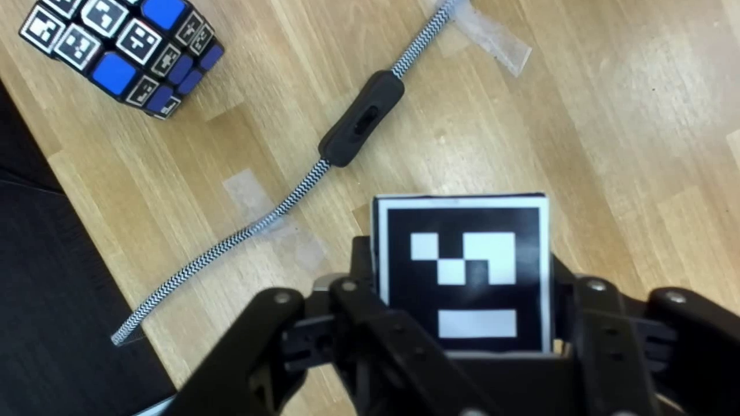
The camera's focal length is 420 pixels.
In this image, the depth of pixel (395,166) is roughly 10 in.
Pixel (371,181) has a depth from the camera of 10 in.
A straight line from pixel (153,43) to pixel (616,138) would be 10 in long.
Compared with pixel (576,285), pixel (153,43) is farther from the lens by 2 in.
